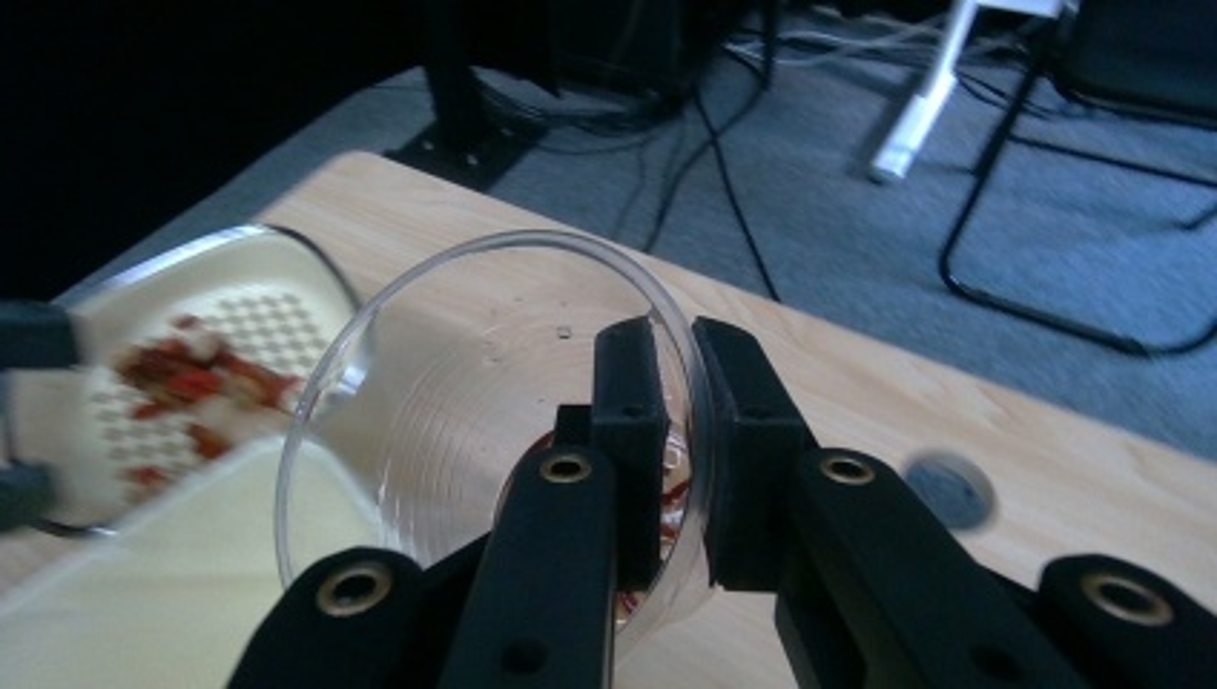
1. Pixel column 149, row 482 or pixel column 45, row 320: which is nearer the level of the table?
pixel column 149, row 482
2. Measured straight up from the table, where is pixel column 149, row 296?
11.9 centimetres
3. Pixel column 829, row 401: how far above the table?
0.0 centimetres
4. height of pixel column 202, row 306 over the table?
10.6 centimetres
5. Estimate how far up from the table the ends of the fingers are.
24.1 centimetres
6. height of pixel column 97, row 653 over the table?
10.7 centimetres
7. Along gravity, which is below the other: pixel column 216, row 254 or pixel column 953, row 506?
pixel column 953, row 506
